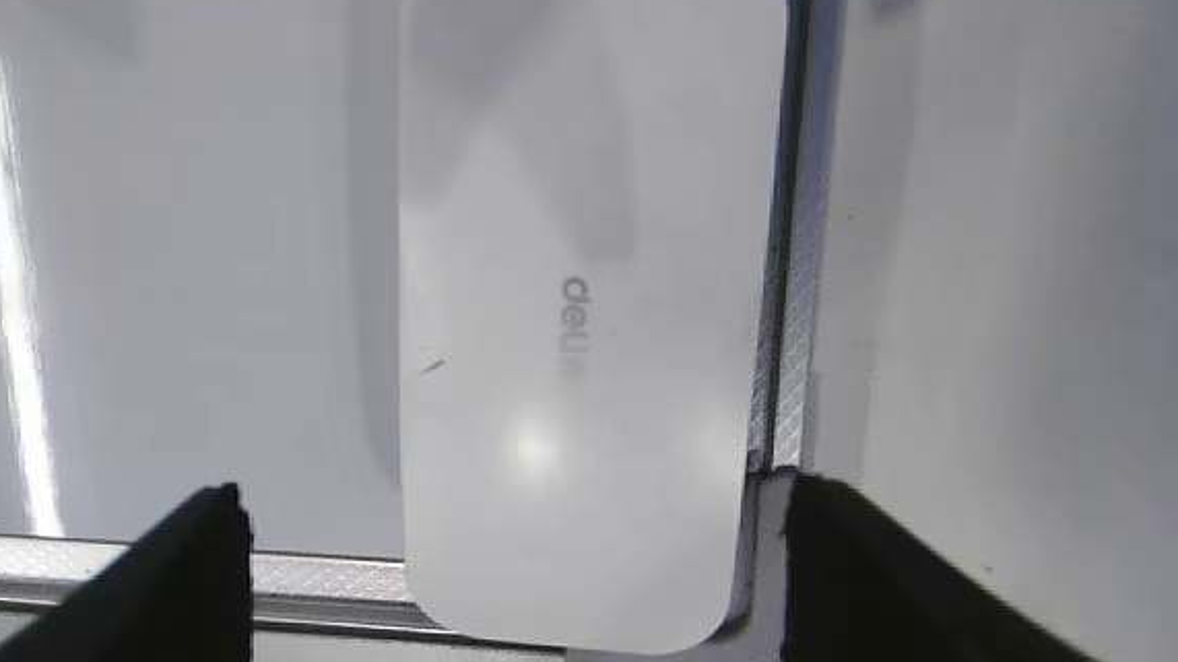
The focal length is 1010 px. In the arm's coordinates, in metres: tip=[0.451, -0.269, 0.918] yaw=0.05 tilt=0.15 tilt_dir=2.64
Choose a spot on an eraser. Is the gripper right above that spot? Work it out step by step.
Eraser: pixel (586, 277)
Where the gripper would land: (548, 365)
Gap right in the picture ≈ 0.006 m
Gap up in the picture ≈ 0.017 m
Picture right, in the arm's axes = (cos(yaw), sin(yaw)) = (cos(0.05), sin(0.05)) = (0.999, 0.050)
Picture up, in the arm's axes = (-sin(yaw), cos(yaw)) = (-0.050, 0.999)
Move = gap right · picture right + gap up · picture up = 0.006 · (0.999, 0.050) + 0.017 · (-0.050, 0.999) = (0.005, 0.017) m
Goal = tip + move = (0.451, -0.269) + (0.005, 0.017) = (0.456, -0.252) m
Distance to move = √(0.005² + 0.017²) = 0.018 m
Lined up (within 0.02 m)? 0.018 < 0.02, so yes
